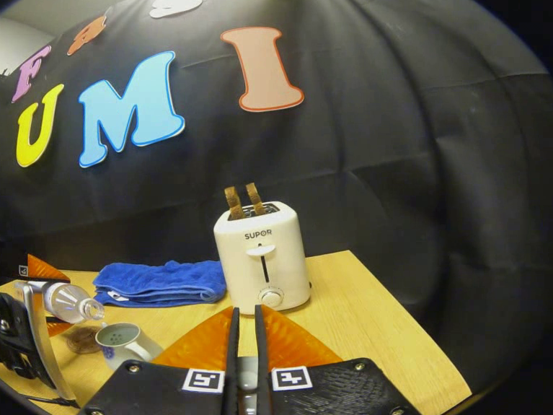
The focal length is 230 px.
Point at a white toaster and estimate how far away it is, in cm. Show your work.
Pixel: (260, 245)
Opposite edges: (221, 266), (303, 250)
Size in the image = √((303 − 221)² + (266 − 250)²) = 84 px
Actual size ≈ 11.6 cm
Distance from the camera = focal length × actual size ÷ size in the image = 230 × 11.6 ÷ 84 = 31.8 cm
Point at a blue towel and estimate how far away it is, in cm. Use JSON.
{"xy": [132, 285], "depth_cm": 43.7}
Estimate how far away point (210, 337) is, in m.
0.097
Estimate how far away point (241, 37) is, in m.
0.460
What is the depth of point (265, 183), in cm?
52.1
